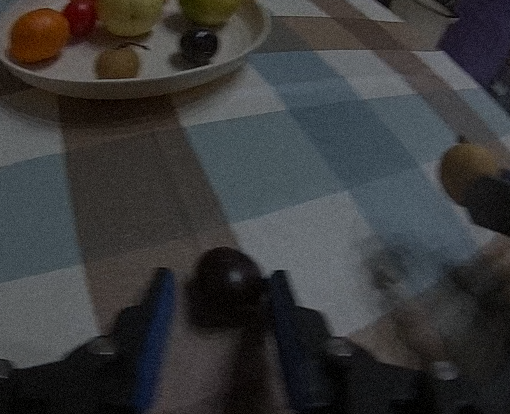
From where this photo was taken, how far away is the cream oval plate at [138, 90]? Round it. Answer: Approximately 17 cm.
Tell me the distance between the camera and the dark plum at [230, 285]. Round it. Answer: I'd say 12 cm.
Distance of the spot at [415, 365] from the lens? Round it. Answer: Estimated at 13 cm.
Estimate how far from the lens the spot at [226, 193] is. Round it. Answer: Around 16 cm.
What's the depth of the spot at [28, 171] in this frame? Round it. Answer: It's 15 cm away.
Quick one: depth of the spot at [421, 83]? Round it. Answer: Estimated at 28 cm.
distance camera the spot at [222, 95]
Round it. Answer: Somewhere near 21 cm.
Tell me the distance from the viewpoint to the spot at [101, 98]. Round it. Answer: I'd say 17 cm.
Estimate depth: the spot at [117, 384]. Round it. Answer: 7 cm from the camera.
